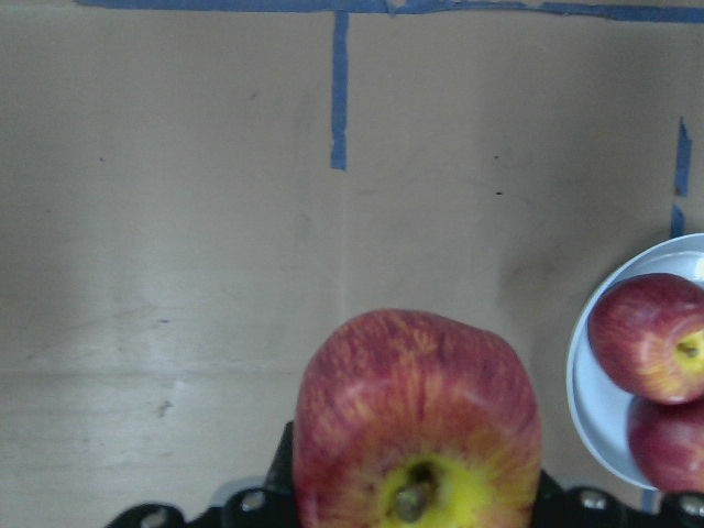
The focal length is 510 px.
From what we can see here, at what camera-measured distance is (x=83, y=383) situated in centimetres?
34.2

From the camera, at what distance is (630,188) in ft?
1.135

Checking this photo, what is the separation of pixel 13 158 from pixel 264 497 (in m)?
0.309

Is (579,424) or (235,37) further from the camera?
(579,424)

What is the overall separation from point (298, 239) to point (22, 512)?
0.270m

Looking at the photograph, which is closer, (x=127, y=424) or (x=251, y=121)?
(x=251, y=121)

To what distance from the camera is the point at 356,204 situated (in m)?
0.337

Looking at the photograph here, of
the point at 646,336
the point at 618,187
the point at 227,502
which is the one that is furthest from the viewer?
the point at 618,187

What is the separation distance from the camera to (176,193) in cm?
32.9

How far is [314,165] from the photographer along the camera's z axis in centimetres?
33.2

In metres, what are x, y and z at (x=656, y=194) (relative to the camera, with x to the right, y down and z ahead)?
(0.206, -0.049, 0.347)

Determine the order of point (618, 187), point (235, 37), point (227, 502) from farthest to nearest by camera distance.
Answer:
point (618, 187) > point (235, 37) > point (227, 502)

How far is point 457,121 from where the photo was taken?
1.095 feet

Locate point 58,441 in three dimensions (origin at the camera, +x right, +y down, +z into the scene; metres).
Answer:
(-0.200, 0.120, 0.346)

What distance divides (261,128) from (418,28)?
4.68 inches

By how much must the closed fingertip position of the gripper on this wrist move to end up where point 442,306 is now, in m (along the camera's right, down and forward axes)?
(0.049, -0.030, 0.189)

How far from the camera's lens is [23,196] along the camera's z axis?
32.4 centimetres

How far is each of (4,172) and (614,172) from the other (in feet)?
1.303

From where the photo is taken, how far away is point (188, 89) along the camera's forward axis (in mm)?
322

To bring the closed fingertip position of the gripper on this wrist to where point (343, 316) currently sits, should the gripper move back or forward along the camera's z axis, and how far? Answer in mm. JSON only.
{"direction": "forward", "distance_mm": 186}

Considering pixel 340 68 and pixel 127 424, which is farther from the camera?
pixel 127 424

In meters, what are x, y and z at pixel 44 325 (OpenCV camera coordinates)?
(-0.203, 0.039, 0.335)

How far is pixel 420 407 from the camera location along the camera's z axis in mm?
110

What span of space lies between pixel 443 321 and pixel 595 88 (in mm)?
279

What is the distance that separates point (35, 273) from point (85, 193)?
6.2 centimetres

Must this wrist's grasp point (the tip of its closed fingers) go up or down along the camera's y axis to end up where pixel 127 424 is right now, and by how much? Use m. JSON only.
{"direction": "down", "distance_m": 0.050}

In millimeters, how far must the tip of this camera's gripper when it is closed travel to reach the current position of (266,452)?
221
